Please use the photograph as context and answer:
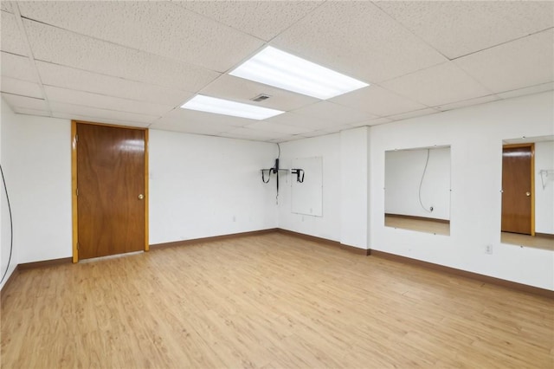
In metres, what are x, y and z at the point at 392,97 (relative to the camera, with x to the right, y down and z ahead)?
(1.40, -1.05, 3.10)

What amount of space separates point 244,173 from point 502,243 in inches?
192

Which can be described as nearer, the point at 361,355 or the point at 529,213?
the point at 361,355

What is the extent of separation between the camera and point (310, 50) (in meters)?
2.01

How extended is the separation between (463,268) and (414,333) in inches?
74.8

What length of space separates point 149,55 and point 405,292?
3.68 meters

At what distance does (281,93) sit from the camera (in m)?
2.93

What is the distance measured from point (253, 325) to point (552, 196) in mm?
4757

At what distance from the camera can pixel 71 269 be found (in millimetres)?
3941

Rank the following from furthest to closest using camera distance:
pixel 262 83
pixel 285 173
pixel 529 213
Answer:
pixel 285 173 > pixel 529 213 > pixel 262 83

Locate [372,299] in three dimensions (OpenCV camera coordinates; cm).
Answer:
(111, 133, 296)

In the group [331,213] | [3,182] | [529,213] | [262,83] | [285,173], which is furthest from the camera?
[285,173]

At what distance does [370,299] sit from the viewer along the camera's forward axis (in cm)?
296

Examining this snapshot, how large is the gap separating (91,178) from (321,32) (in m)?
4.52

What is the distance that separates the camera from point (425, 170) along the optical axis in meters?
6.11

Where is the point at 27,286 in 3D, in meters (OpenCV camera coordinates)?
(-3.22, 1.31, 3.31)

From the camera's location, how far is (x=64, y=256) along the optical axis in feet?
13.8

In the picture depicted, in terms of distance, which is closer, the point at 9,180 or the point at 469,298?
the point at 469,298

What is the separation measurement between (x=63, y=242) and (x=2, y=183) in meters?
1.39

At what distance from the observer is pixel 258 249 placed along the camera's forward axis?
5191 millimetres

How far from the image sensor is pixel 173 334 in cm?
228

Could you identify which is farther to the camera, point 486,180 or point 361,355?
point 486,180

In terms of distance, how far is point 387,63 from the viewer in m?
2.22
